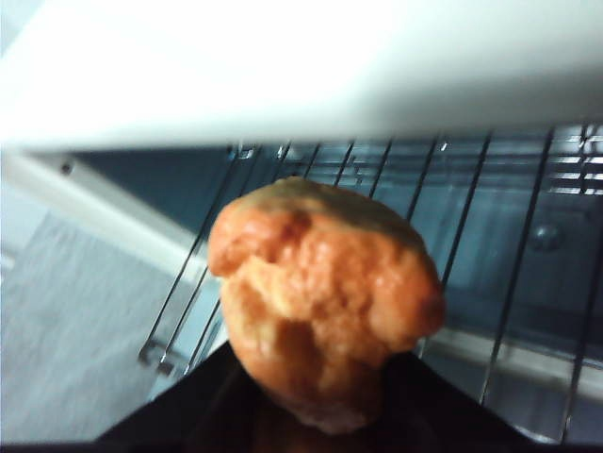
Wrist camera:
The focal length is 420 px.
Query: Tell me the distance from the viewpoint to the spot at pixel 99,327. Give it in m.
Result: 0.419 m.
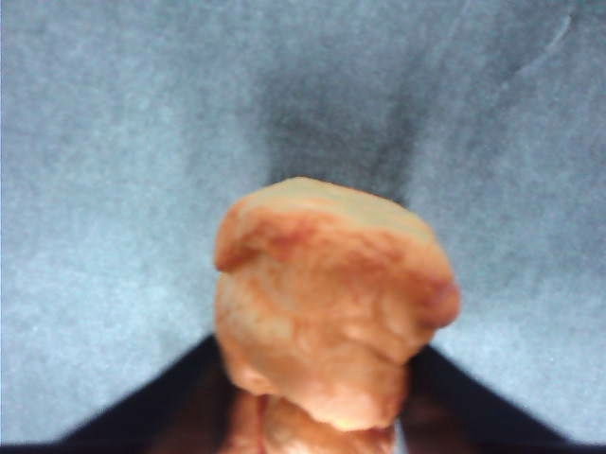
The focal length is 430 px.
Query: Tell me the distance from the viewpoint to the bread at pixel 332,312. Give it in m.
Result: 0.077 m.
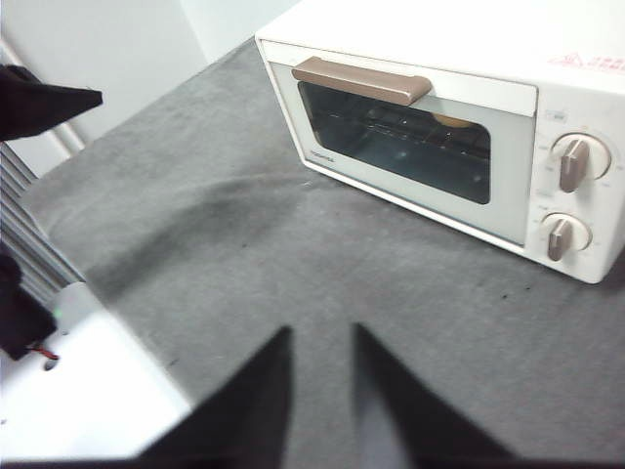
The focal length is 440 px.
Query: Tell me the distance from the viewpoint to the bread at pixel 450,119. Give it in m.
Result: 0.357 m.
